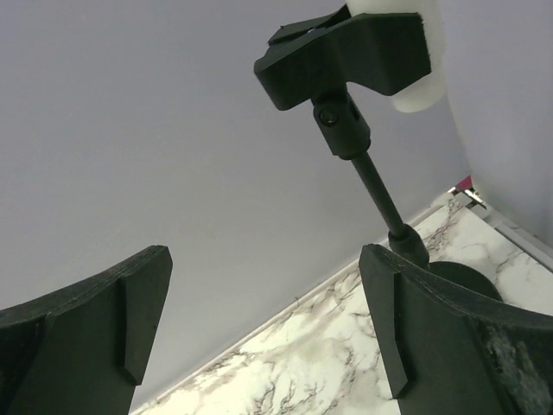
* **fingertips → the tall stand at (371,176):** 10 centimetres
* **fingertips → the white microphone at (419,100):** 10 centimetres
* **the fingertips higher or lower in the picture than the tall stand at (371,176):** lower
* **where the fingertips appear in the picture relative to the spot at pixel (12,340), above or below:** above
